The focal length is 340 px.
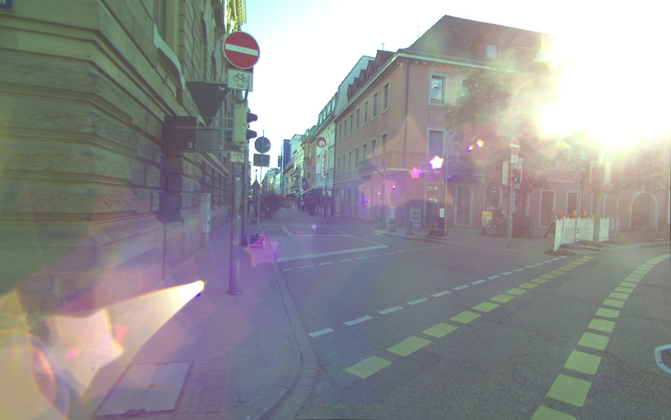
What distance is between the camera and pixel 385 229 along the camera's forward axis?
20.4 meters

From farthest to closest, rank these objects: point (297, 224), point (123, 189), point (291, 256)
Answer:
point (297, 224) > point (291, 256) > point (123, 189)

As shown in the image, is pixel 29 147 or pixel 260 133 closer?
pixel 29 147

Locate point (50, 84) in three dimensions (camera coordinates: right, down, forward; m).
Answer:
(-2.78, -1.19, 3.33)

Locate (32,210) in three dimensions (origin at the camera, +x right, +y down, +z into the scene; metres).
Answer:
(-2.95, -0.02, 3.32)

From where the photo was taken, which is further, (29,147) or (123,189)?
(123,189)

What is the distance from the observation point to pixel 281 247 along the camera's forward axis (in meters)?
12.1

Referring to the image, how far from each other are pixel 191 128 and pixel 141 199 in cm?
146

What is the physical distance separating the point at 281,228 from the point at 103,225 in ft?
53.0

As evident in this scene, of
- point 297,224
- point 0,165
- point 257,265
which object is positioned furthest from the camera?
point 297,224

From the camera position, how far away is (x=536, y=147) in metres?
14.5

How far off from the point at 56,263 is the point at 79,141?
1183 mm

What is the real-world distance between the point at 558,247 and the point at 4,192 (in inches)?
521

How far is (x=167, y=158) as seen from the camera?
788cm

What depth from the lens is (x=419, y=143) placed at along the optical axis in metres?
23.7

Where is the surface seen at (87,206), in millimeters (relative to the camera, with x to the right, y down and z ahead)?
(-2523, -58, 3457)

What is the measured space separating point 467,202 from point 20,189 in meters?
24.9

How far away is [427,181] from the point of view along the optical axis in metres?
23.9

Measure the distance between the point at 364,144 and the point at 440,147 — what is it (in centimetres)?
753

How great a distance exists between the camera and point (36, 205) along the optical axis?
3.31 metres

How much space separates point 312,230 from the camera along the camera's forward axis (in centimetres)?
1936

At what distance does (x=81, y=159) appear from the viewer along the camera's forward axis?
3400 mm
